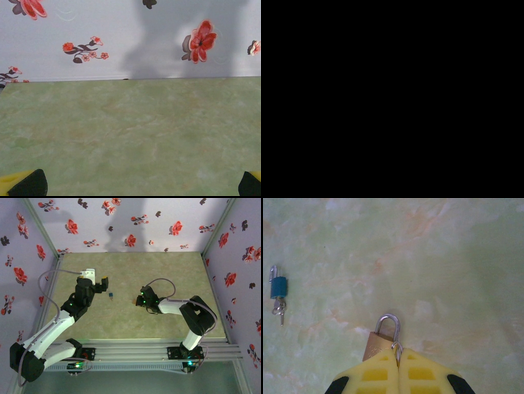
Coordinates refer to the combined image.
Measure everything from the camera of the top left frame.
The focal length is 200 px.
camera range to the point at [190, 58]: 55.9 centimetres
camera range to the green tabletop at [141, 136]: 44.0 centimetres
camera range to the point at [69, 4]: 46.7 centimetres
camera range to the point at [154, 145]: 42.1 centimetres
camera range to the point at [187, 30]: 51.0 centimetres
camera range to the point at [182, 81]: 58.6 centimetres
